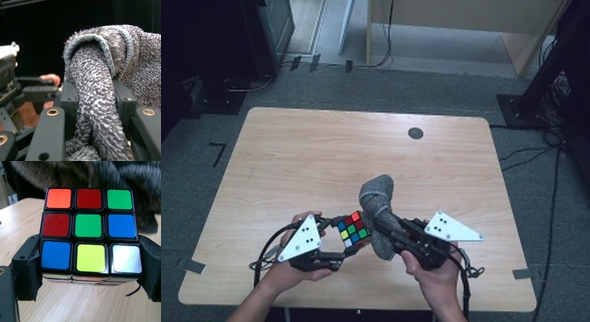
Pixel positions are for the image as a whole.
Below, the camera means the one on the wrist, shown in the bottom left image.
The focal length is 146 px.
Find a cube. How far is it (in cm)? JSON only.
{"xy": [90, 229], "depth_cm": 9.0}
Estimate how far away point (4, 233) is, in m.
0.409
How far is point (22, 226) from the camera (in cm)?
44.1
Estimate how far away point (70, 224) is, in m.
0.092
